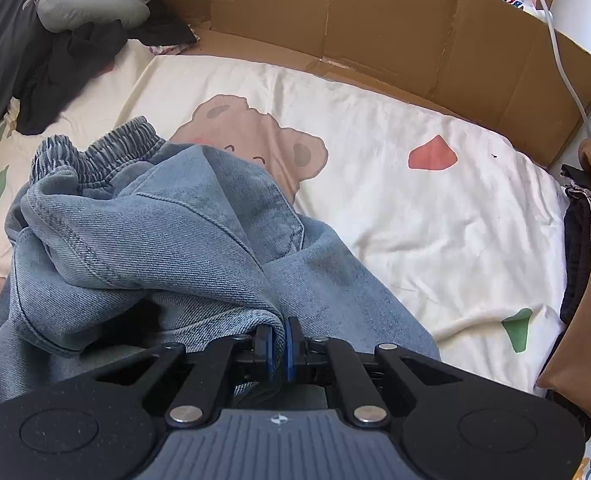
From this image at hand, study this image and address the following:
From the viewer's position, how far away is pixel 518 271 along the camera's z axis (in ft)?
0.91

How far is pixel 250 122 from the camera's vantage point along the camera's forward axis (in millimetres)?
373

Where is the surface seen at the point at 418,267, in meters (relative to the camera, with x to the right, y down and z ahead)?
(0.118, 0.025, 0.284)

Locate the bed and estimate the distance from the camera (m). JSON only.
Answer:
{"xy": [432, 225], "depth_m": 0.308}

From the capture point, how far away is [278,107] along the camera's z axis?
0.39 metres

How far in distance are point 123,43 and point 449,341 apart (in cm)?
64.2

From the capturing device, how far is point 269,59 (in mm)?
490

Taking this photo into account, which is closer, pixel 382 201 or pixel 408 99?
pixel 382 201

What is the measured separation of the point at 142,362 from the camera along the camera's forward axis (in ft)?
0.25

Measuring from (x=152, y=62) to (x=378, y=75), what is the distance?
38.7 cm

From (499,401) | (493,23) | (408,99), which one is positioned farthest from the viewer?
(408,99)

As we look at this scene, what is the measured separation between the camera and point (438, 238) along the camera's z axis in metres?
0.30

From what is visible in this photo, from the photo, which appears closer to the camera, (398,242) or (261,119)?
(398,242)

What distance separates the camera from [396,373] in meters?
0.07

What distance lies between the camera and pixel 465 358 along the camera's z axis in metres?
0.24

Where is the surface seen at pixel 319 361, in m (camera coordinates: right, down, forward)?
(0.007, 0.036, 0.088)

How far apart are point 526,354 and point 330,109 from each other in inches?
14.81

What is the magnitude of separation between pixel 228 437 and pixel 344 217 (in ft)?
0.90
